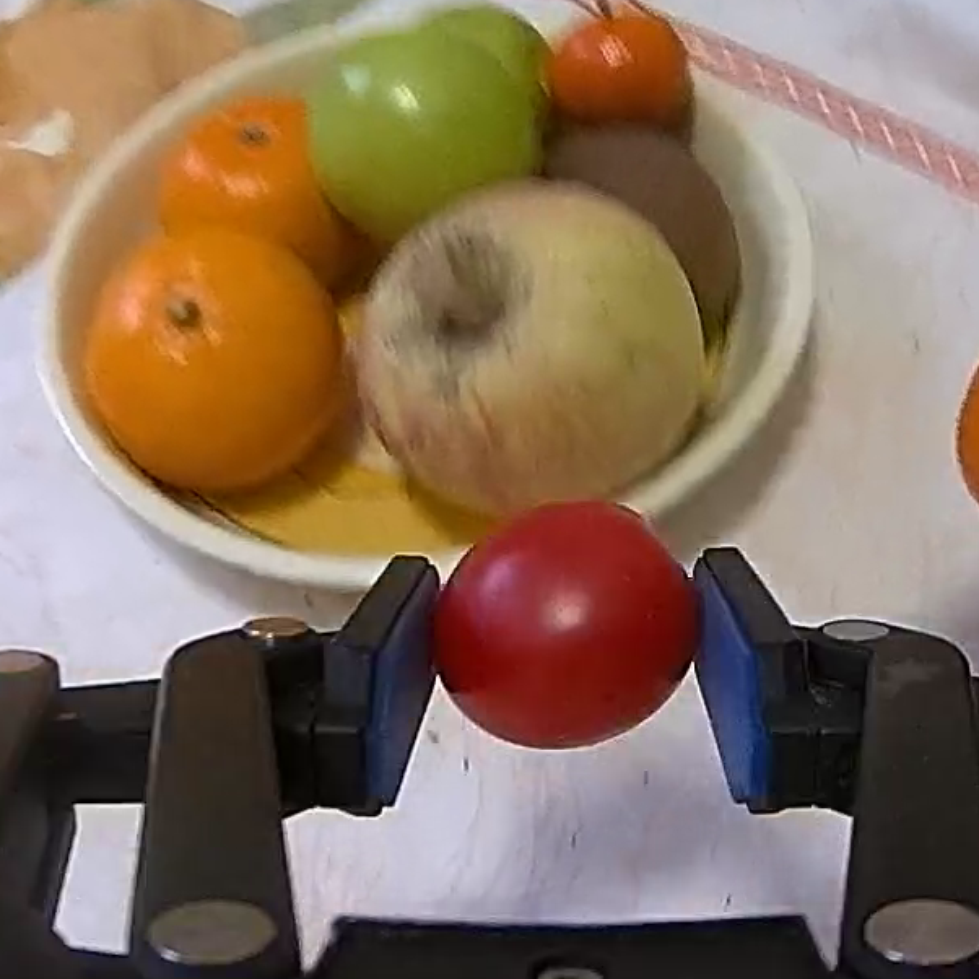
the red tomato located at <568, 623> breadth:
0.033 m.
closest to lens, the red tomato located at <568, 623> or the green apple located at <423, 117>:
The red tomato.
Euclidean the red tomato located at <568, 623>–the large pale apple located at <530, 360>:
0.093 m.
